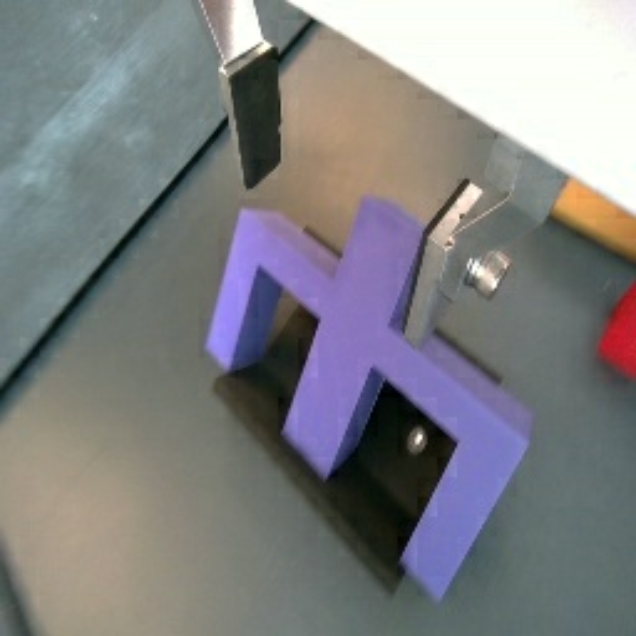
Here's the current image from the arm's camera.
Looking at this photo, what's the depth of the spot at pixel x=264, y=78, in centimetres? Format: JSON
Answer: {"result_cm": 14.3}
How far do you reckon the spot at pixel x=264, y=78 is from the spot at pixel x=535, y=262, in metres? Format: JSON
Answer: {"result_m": 0.195}
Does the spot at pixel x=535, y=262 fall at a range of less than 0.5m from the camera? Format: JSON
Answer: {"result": true}
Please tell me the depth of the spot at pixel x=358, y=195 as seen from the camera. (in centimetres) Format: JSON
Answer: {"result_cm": 28.9}
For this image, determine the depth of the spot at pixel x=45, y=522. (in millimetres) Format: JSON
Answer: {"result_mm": 242}
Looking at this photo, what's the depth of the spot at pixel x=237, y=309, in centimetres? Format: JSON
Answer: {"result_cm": 21.4}
